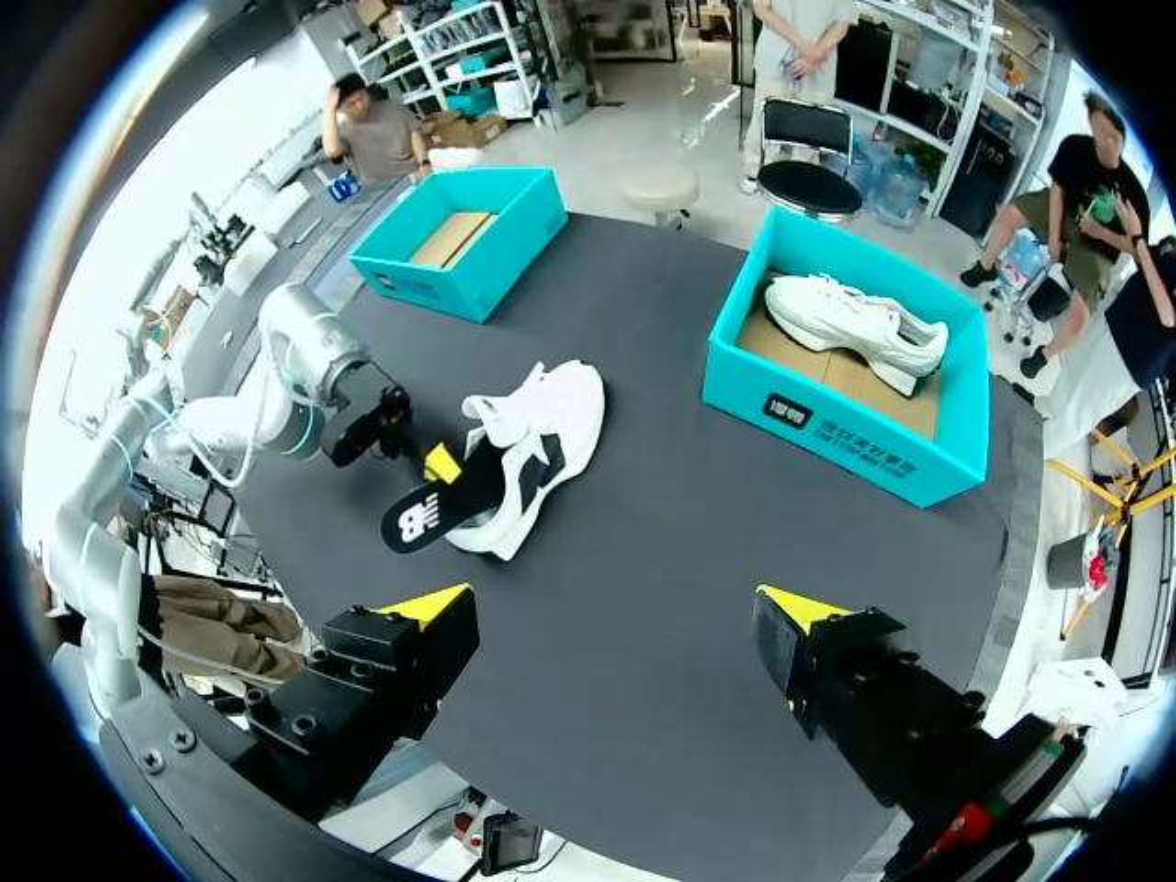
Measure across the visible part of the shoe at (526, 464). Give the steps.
Real size: about 24.7 cm
Edges: (515, 553), (539, 364)
Apparent size = sqrt((539 - 515)^2 + (553 - 364)^2) = 191 px
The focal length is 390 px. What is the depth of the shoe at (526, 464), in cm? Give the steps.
Depth = focal length * real size / apparent size = 390 * 24.7 / 191 = 50.4 cm
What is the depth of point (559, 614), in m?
0.455
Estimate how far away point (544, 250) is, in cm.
67.3
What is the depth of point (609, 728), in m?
0.396
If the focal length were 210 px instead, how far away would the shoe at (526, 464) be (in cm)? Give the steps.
Depth = focal length * real size / apparent size = 210 * 24.7 / 191 = 27.2 cm
